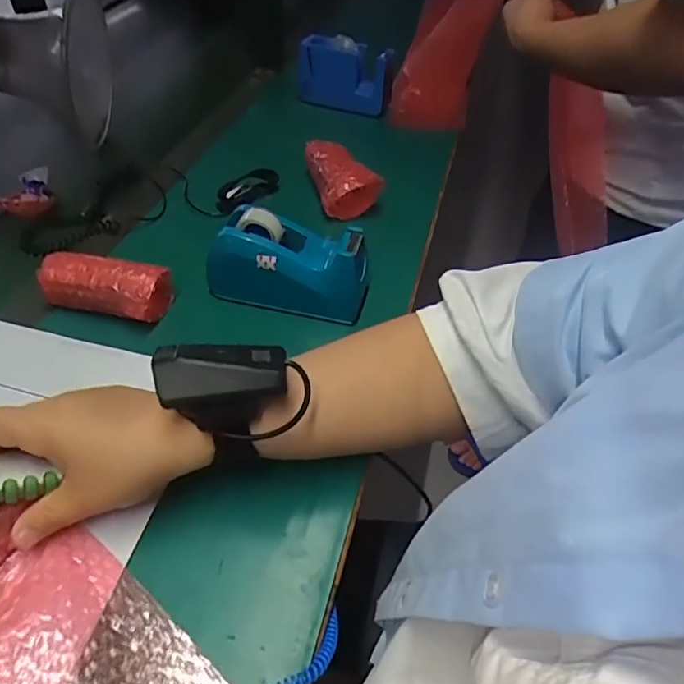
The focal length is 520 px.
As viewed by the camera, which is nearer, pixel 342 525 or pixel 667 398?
pixel 667 398

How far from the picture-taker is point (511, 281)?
13.60 inches

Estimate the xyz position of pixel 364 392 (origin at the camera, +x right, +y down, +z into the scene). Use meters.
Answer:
(0.013, 0.031, 0.312)

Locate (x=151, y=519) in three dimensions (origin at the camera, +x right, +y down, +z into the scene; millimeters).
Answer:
(-123, 115, 335)

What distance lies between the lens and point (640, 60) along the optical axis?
44.0 cm

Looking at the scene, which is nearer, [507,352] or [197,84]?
[507,352]

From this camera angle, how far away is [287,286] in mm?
452

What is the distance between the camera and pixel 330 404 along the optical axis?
1.026 ft

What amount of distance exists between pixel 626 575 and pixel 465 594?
0.076m

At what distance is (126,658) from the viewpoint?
28.0 centimetres

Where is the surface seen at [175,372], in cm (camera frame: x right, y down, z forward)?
(-8.9, 1.6, 27.8)

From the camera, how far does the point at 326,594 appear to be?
0.313 m

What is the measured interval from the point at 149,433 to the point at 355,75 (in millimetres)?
631

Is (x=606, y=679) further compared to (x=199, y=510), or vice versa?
(x=199, y=510)

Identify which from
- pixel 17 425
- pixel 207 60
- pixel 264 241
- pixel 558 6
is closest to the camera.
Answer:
pixel 17 425

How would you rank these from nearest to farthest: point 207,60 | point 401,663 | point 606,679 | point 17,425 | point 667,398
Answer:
point 606,679 < point 667,398 < point 401,663 < point 17,425 < point 207,60

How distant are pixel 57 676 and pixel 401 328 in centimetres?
26.9

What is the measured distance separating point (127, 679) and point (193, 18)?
3.929 ft

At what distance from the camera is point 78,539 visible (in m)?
0.326

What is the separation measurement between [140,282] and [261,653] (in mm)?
295

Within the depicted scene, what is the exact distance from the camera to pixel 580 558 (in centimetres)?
17.1

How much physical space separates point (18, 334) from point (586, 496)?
1.443 feet

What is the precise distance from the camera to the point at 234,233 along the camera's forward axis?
17.22 inches
